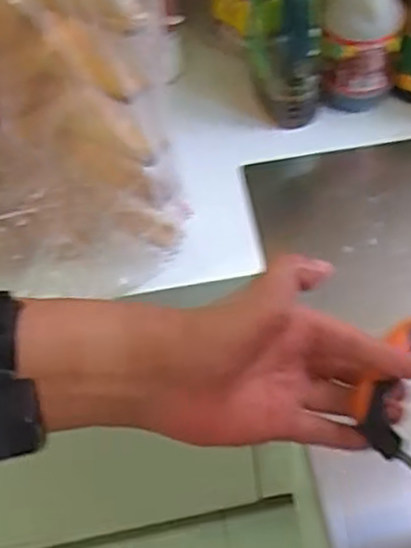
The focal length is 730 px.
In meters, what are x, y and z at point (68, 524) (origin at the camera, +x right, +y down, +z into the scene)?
(-0.220, 0.398, 1.230)

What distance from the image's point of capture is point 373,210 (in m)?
0.769

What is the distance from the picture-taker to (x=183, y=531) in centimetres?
135.4

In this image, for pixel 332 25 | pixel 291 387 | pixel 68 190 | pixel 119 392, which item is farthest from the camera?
pixel 332 25

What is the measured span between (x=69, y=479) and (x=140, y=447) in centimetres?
12.3

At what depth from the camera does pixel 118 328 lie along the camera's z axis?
385 mm

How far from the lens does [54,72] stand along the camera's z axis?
57.0 centimetres

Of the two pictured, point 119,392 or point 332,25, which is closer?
point 119,392

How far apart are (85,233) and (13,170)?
0.428 feet

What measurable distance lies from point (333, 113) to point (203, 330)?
1.751 feet

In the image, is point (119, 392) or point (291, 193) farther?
point (291, 193)

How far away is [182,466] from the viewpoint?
3.969ft

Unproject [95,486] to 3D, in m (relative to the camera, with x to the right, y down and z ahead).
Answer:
(-0.175, 0.334, 1.210)

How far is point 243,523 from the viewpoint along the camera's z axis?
1.336 metres

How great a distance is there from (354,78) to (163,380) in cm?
54.6

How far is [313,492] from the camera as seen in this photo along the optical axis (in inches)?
47.61

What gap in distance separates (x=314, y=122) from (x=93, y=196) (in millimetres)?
334

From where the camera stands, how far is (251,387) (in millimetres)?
415

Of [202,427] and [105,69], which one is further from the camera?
[105,69]

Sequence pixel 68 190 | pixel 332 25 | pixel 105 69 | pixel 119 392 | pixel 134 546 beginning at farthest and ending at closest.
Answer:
pixel 134 546
pixel 332 25
pixel 68 190
pixel 105 69
pixel 119 392

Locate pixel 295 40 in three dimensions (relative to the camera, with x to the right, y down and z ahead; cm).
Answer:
(10.0, -25.9, 77.9)

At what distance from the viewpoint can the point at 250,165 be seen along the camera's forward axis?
0.821 m

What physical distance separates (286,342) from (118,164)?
26.0 centimetres
